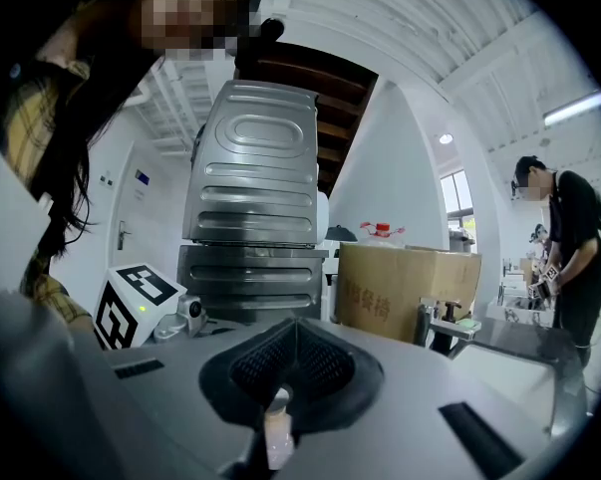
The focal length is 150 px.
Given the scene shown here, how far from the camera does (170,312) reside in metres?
0.118

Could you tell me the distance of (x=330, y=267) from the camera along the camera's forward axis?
1.211 meters

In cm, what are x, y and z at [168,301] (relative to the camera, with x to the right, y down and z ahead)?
(-13.8, 6.4, 12.1)

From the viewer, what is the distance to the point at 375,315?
0.517 metres

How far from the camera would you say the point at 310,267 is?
528 mm

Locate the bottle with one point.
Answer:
(277,427)

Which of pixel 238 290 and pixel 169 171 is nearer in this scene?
pixel 238 290

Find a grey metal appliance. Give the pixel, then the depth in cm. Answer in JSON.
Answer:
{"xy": [258, 185], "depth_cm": 49.8}

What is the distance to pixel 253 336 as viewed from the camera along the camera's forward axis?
79 mm

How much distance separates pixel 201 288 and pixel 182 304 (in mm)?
366

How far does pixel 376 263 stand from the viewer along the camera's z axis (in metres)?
0.554

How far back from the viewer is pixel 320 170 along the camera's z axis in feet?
5.864

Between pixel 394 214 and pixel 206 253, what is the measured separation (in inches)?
48.08

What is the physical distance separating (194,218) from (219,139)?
314mm

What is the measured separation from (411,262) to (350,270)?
0.334 m

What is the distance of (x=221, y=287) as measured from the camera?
44.2cm

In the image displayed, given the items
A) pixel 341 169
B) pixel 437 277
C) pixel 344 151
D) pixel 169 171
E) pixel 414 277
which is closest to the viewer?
pixel 437 277

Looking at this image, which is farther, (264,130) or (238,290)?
(264,130)

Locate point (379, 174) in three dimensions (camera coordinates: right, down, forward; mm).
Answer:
(701, -586, 1201)
